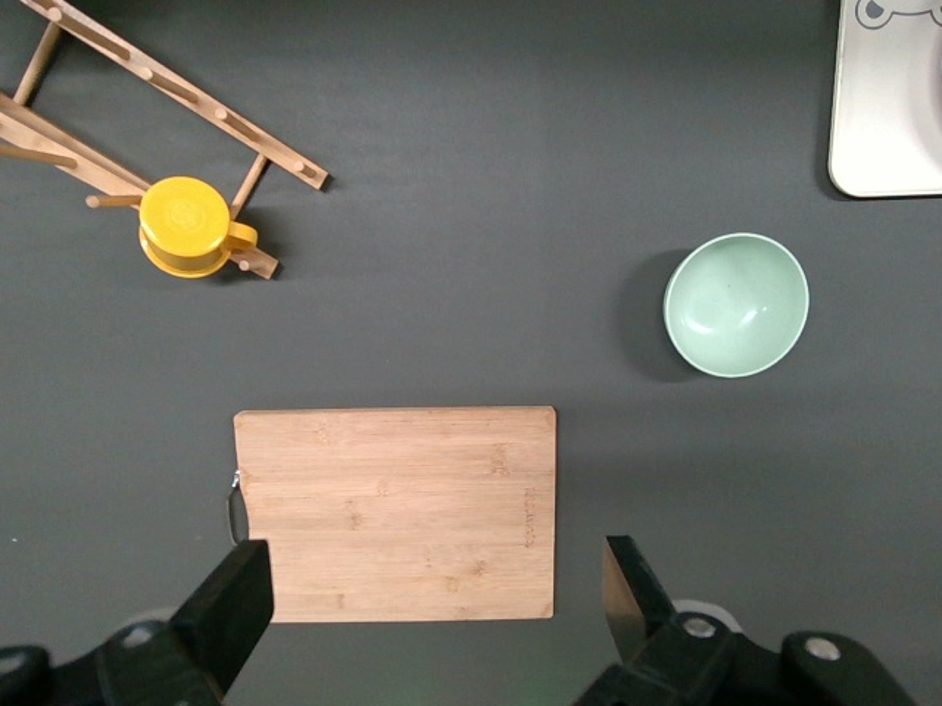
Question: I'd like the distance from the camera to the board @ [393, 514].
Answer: 605 mm.

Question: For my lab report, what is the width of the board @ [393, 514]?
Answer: 325 mm.

